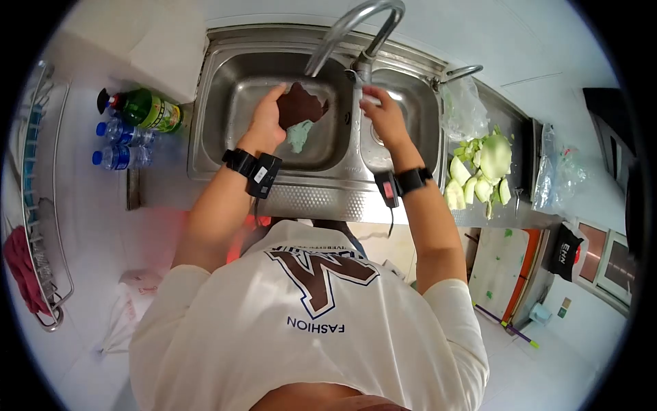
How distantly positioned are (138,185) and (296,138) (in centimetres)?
49.7

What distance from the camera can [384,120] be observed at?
32.4cm

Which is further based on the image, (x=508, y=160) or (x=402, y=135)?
(x=508, y=160)

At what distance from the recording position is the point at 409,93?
0.577m

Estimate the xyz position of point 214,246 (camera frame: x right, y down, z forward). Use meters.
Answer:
(-0.160, 0.049, 0.281)

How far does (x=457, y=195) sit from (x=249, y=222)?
2.778 ft

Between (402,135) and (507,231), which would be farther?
(507,231)

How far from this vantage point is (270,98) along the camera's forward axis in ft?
1.038

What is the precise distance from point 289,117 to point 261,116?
0.160ft

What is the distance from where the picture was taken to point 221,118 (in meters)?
0.556

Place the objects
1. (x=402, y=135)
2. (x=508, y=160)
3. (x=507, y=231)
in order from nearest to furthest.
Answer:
(x=402, y=135), (x=508, y=160), (x=507, y=231)

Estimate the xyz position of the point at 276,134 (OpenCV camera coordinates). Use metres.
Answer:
(-0.080, -0.136, 0.338)

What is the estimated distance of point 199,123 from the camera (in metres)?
0.451

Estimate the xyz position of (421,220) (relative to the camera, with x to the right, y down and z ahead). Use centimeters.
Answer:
(16.6, 1.3, 32.5)

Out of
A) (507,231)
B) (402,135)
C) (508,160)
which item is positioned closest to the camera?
(402,135)

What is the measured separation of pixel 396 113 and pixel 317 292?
311 mm

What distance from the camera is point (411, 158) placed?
1.058 ft

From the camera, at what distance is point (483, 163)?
0.552m

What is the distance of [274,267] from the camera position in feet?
0.864

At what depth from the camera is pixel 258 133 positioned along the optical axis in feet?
1.045

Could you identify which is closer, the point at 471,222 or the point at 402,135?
the point at 402,135

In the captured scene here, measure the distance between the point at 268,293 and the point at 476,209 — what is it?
0.719 meters

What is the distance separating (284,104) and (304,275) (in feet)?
0.914
